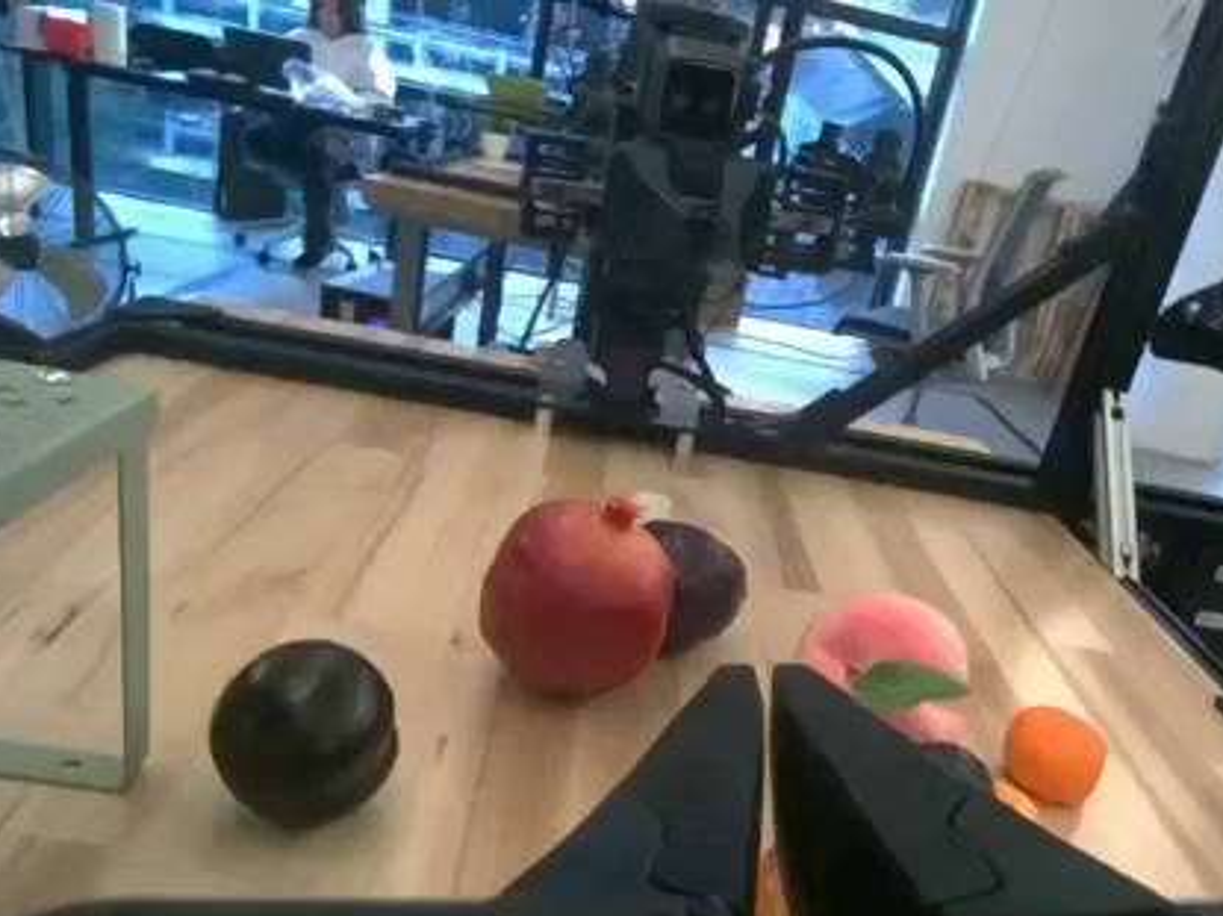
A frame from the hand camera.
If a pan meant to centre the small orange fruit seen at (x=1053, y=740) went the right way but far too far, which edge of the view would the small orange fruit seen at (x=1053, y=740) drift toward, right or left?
Left.
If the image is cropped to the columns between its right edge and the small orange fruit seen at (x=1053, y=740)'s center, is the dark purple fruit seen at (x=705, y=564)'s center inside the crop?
No.
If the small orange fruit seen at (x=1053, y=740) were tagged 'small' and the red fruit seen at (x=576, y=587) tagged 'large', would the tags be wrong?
No.
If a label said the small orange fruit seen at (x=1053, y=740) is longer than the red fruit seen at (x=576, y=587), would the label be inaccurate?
Yes.
